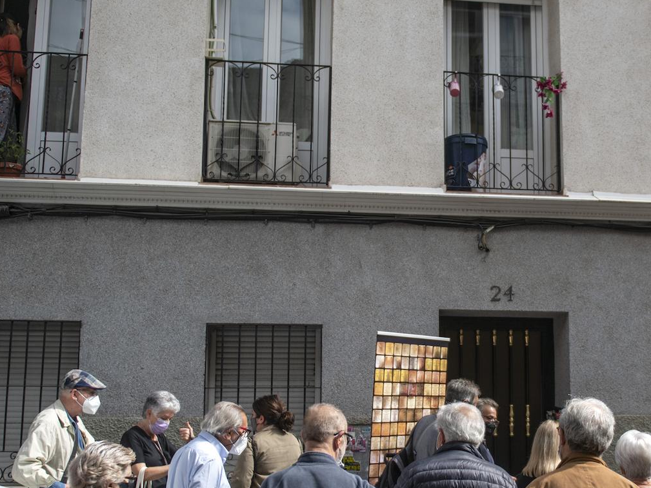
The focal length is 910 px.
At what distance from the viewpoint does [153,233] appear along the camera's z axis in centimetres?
880

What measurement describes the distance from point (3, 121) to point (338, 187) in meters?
3.29

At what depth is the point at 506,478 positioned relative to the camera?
14.8 feet

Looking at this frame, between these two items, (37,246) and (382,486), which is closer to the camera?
(382,486)

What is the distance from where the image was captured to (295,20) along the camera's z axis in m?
9.86

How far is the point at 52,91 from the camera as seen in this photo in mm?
9636

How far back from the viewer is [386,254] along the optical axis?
8.77m

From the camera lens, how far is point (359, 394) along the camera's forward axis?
335 inches

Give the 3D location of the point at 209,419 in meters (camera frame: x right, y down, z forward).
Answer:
(-0.74, 1.14, 5.96)

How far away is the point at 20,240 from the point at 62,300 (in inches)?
26.9

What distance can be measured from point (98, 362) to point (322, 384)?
202 centimetres

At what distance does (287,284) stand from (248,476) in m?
2.23

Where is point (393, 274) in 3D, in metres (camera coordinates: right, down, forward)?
(0.66, 0.30, 8.74)

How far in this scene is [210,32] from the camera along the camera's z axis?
9571 mm

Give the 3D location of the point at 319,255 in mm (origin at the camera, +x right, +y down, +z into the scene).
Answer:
(-48, 113, 8772)

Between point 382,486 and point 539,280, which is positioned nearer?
point 382,486

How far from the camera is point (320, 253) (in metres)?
8.78

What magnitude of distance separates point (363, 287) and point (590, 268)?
2.27m

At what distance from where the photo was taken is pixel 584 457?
12.5 feet

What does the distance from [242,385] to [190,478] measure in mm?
3200

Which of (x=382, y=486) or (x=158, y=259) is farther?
(x=158, y=259)
